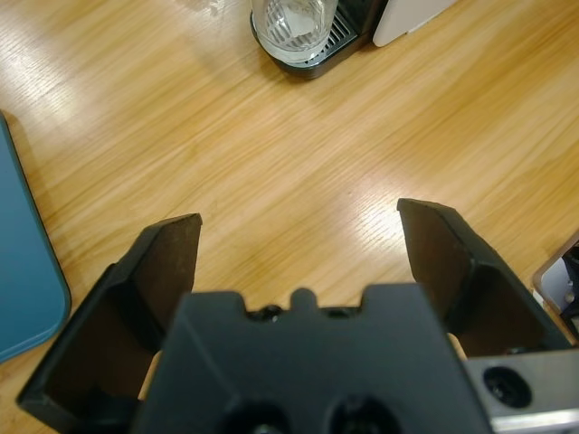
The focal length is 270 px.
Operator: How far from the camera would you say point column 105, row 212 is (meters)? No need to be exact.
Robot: 0.24 m.
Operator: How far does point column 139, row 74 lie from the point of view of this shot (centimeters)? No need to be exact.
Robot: 25 cm.
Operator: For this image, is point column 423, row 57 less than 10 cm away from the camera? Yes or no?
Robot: No.
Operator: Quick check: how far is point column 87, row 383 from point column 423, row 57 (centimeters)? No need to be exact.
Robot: 35 cm.
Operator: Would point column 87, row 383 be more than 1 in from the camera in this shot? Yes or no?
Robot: Yes.
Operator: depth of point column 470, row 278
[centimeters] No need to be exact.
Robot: 8 cm.
